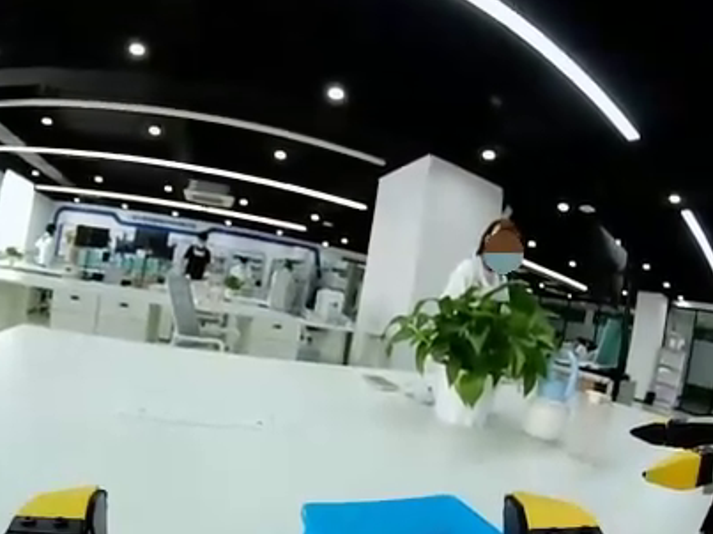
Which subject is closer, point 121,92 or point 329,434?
point 329,434

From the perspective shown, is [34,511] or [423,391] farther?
[423,391]

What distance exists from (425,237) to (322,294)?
110.5cm

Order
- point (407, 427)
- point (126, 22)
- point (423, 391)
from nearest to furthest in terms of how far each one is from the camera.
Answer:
point (407, 427) → point (423, 391) → point (126, 22)

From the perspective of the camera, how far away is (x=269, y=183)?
4.677 metres

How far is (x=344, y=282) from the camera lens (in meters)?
4.887

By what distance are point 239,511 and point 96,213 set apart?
5637 millimetres

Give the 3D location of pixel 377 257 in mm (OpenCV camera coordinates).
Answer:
(211, -96, 3692)

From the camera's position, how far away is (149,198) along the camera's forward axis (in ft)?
15.285

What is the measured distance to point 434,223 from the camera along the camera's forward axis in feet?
10.497

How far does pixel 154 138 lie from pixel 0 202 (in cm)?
277.3

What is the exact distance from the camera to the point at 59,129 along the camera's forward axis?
3294 mm

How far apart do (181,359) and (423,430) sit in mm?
633

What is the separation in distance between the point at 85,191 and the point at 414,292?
190.64 inches

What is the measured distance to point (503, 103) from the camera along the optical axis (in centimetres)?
248.2

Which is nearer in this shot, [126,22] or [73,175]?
[126,22]

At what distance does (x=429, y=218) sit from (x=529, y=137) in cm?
116.3

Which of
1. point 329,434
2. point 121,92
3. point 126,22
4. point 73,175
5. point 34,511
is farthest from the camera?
point 73,175

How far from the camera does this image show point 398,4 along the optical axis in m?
1.799

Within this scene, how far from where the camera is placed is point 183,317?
1894 millimetres

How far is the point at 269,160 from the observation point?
4.412m

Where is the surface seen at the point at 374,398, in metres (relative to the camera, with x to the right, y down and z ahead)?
(0.048, 0.321, 0.875)

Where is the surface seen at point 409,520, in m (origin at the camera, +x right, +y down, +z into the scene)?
(0.060, 0.241, 0.298)
